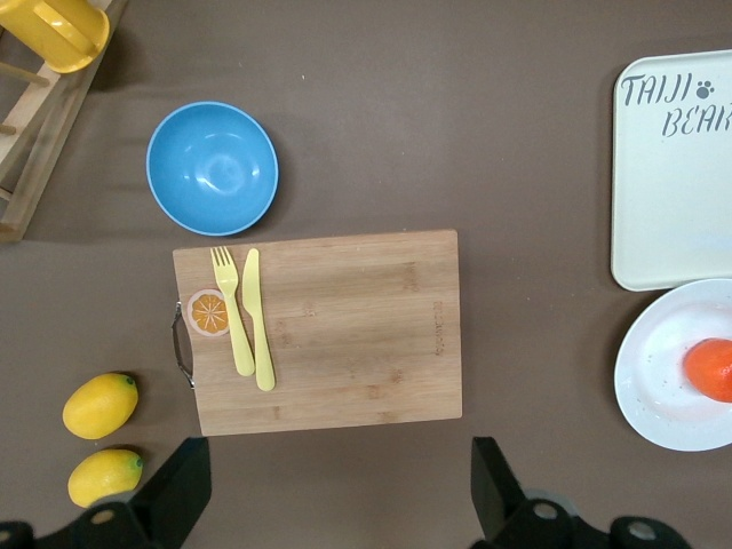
A string stretched from pixel column 371, row 141 to the orange located at column 711, row 368 would measure 47.9 centimeters.
The distance between the camera and the orange located at column 711, row 368 comes out to 51.7 centimeters.
The actual distance between the plate located at column 663, row 390 and the cutting board located at column 321, row 332 is close to 44.7 centimeters.
The distance from the camera to the plate located at column 663, row 390 is 56.9 centimeters.
From the lens, the cutting board located at column 321, row 332 is about 52.9 centimeters away.
A straight line from pixel column 480, row 65 to pixel column 627, row 23 would be 16.8 centimeters long.
The z-distance from the camera to pixel column 173, row 269 is 52.5 centimeters.
